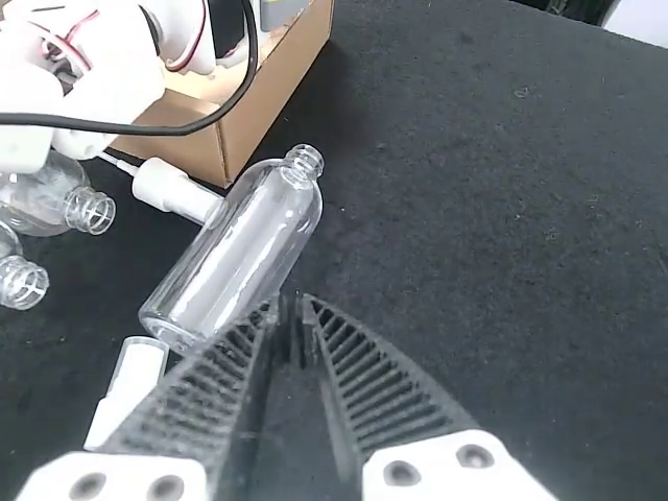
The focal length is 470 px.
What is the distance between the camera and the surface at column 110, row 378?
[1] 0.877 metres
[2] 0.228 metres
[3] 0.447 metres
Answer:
2
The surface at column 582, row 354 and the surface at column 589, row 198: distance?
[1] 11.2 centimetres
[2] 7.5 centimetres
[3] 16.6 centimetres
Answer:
1
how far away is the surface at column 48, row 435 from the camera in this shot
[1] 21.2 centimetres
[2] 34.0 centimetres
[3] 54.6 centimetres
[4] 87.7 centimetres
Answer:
1
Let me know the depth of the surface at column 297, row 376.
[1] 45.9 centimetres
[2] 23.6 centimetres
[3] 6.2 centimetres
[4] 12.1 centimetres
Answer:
2
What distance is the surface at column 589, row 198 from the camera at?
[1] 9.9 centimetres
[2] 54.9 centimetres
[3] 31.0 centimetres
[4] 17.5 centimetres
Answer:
3
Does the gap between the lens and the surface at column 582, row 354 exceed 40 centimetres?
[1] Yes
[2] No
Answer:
2
